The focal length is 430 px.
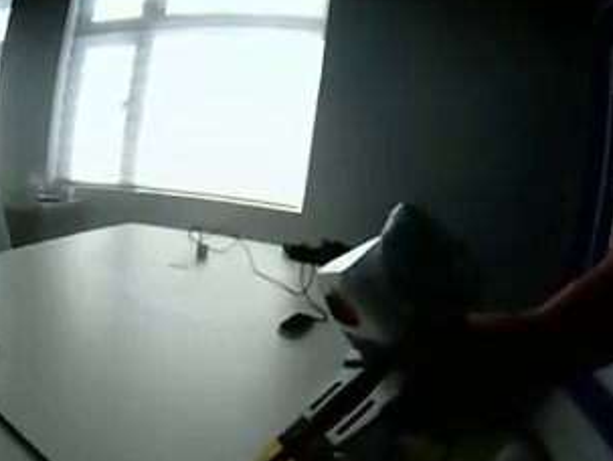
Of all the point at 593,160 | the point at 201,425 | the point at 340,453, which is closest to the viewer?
the point at 340,453

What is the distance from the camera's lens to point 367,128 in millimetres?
2242

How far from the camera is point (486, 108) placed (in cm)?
209.4

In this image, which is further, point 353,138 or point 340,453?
point 353,138

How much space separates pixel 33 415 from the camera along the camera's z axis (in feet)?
1.342

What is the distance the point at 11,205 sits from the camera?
211.3 centimetres

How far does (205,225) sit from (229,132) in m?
0.581

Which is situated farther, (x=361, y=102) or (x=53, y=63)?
(x=53, y=63)

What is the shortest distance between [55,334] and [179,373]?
25.7 centimetres

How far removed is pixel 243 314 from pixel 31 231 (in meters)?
1.854

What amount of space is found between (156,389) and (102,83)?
106.87 inches

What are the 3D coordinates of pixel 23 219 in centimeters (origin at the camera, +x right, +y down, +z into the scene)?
(-158.9, -14.8, 207.2)

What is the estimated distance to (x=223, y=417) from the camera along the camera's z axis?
1.664 ft

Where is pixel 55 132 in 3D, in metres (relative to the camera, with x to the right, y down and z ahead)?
(-1.747, -0.811, 2.680)

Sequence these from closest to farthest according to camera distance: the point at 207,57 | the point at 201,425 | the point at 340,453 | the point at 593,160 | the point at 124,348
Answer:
the point at 340,453
the point at 201,425
the point at 124,348
the point at 593,160
the point at 207,57

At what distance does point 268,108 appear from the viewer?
2443mm

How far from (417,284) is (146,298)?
2.794 feet

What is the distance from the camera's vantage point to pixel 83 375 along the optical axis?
53.8 centimetres

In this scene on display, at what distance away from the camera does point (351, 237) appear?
2.309 meters

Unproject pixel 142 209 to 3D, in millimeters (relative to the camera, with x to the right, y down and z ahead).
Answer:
(-1012, -163, 2556)

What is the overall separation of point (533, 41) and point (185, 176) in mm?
2235

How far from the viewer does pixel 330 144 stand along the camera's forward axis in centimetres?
229.3

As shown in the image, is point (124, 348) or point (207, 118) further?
point (207, 118)
